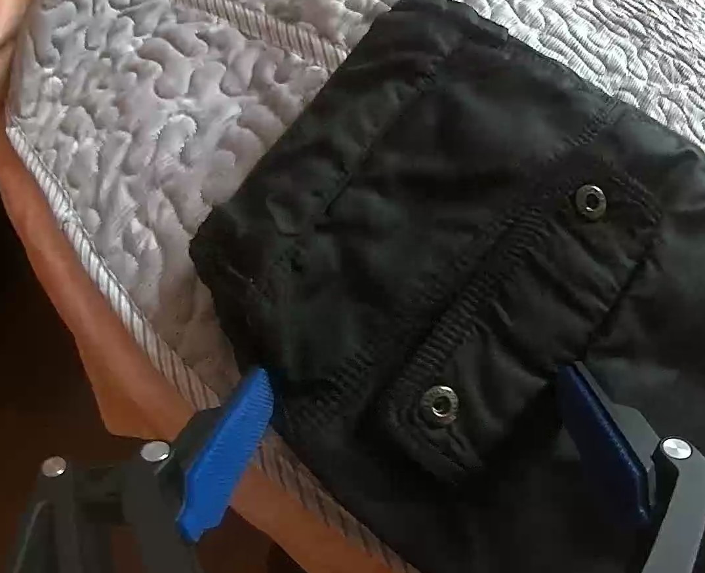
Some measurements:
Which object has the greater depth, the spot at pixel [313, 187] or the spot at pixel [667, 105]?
the spot at pixel [667, 105]
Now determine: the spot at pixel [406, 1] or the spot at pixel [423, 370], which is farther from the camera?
the spot at pixel [406, 1]
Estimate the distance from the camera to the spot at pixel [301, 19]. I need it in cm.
19 centimetres
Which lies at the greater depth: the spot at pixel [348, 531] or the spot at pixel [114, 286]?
the spot at pixel [114, 286]
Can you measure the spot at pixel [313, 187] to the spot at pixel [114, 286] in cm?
10 centimetres
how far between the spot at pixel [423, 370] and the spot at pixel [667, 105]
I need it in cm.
24 centimetres
